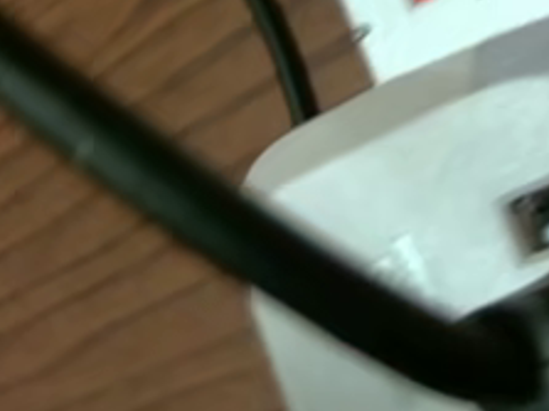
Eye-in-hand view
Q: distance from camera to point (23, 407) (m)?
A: 0.210 meters
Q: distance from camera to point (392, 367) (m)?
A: 0.046 meters
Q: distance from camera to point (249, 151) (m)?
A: 0.163 meters
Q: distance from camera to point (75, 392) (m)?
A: 0.199 meters
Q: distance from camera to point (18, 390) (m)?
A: 0.210 meters
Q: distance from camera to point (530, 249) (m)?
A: 0.074 meters
